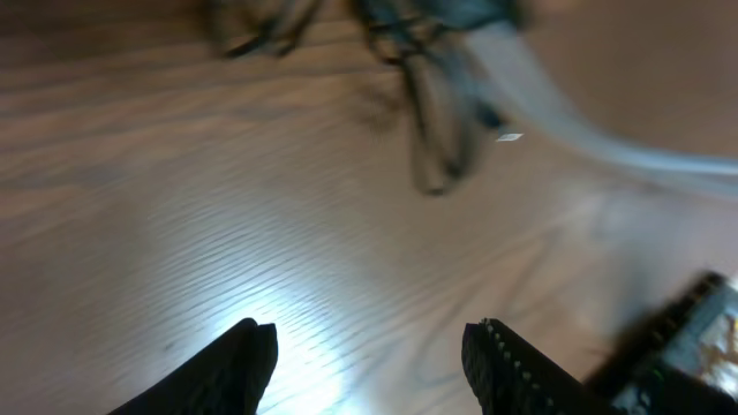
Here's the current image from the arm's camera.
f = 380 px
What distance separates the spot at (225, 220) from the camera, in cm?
approximately 21.2 cm

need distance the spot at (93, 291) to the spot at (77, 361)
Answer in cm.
approximately 3.8 cm

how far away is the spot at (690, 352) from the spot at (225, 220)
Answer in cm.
approximately 55.7 cm

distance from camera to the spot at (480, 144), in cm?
approximately 28.9 cm

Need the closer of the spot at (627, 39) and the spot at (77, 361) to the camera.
the spot at (77, 361)

